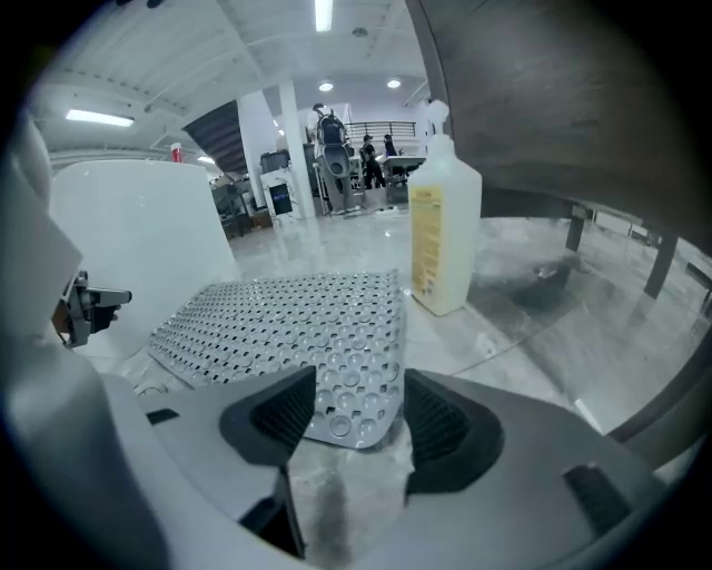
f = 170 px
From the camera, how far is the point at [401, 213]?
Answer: 57.8 in
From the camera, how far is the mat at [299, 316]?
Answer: 12.0 in
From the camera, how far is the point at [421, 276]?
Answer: 10.7 in
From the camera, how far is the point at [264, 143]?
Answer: 107.9 in
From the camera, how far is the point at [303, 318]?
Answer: 11.8 in
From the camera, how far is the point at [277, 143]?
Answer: 128.1 in
